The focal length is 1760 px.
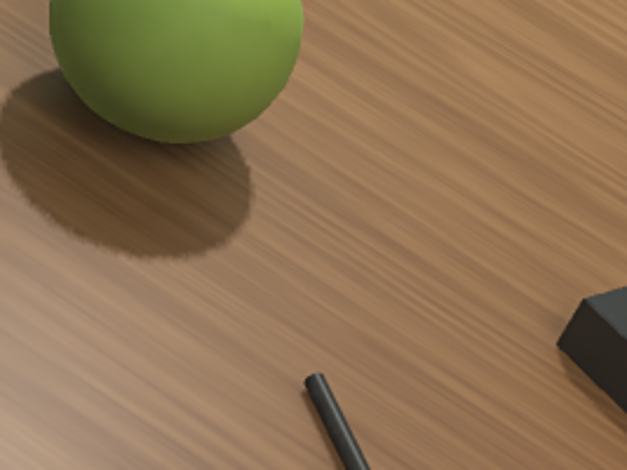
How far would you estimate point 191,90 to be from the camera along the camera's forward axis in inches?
21.82

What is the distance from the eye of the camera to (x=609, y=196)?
2.270ft

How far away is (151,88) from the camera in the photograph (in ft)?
1.815

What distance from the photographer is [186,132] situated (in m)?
0.571

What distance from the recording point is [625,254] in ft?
2.163
